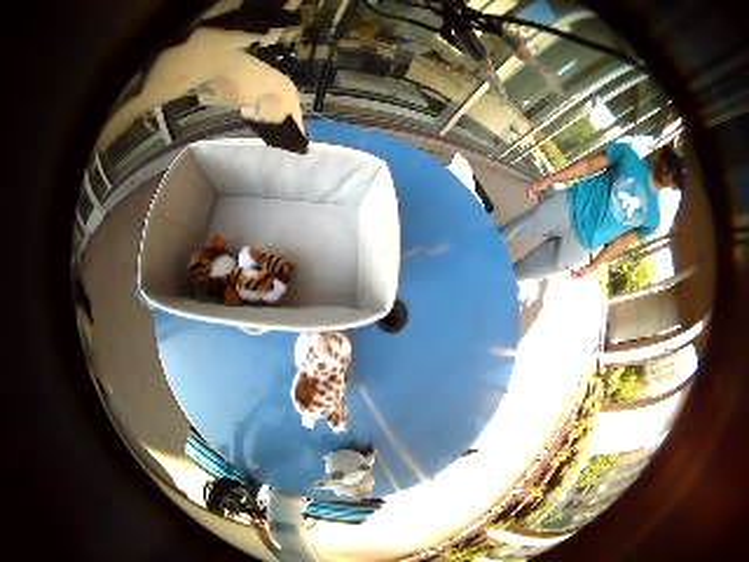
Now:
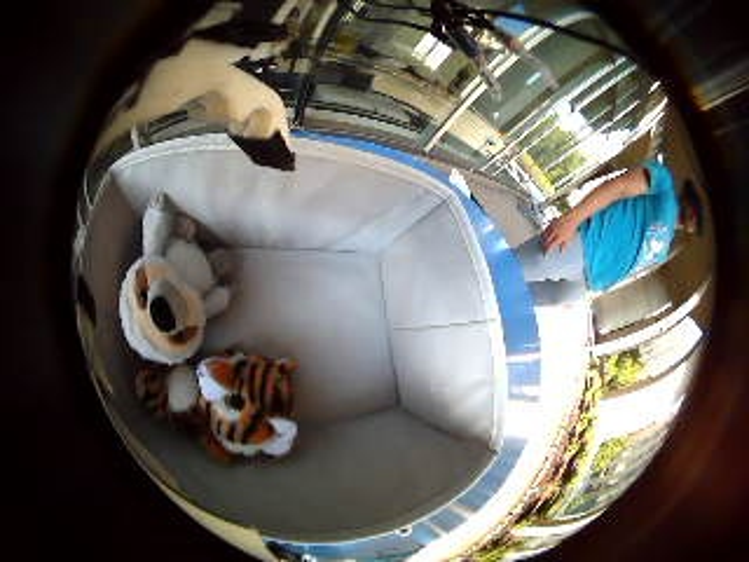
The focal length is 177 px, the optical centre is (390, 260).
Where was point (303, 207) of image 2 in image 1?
[307, 175]
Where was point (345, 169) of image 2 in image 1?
[324, 156]
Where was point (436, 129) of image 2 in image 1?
[451, 115]
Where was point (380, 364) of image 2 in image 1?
[348, 275]
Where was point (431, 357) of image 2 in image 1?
[371, 262]
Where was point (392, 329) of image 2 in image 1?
[358, 253]
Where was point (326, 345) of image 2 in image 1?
[315, 256]
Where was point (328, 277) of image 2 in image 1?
[323, 219]
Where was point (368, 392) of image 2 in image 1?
[337, 291]
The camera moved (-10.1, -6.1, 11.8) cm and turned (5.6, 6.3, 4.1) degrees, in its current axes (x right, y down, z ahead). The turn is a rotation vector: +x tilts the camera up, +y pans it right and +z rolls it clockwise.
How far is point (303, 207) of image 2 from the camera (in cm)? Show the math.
Same point in image 1: (307, 175)
Lens distortion: too large to triangulate
Estimated depth ≈ 13.6 cm
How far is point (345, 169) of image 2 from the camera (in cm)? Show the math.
Same point in image 1: (324, 156)
Lens distortion: too large to triangulate
Estimated depth ≈ 10.9 cm
